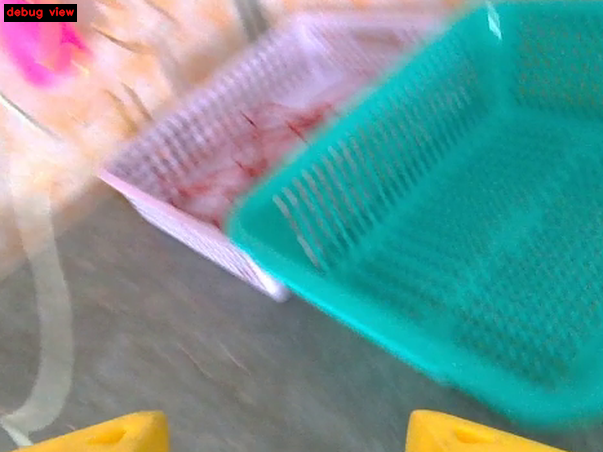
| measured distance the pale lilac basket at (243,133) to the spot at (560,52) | 13.9 inches |
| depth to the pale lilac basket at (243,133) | 24.9 inches |
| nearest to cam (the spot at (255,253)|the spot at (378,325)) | the spot at (378,325) |
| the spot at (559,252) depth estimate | 14.8 inches |
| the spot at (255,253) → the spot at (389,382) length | 5.1 inches |
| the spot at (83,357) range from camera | 18.1 inches |
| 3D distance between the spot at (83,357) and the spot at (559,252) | 16.4 inches |
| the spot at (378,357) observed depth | 14.3 inches |
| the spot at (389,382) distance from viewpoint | 13.7 inches |
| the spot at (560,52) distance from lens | 17.8 inches |
